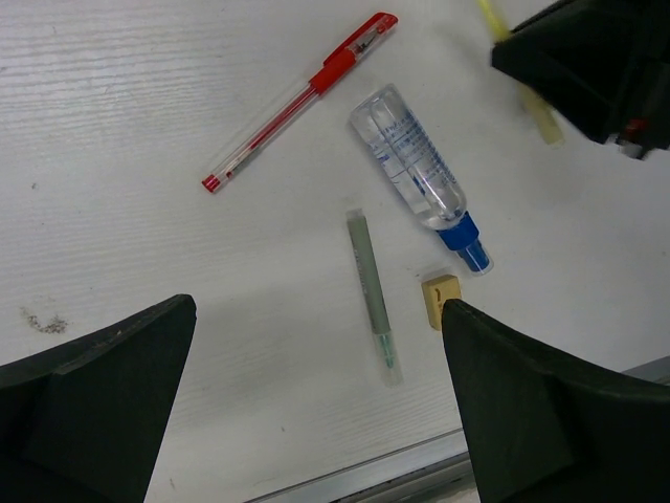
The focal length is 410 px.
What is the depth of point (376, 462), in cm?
28.4
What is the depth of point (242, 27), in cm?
22.2
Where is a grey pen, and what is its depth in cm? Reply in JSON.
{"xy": [357, 222], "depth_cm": 25.1}
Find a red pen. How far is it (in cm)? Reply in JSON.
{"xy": [373, 31], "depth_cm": 23.8}
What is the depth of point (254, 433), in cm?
25.5
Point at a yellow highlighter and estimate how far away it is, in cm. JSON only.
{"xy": [538, 114], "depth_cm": 27.7}
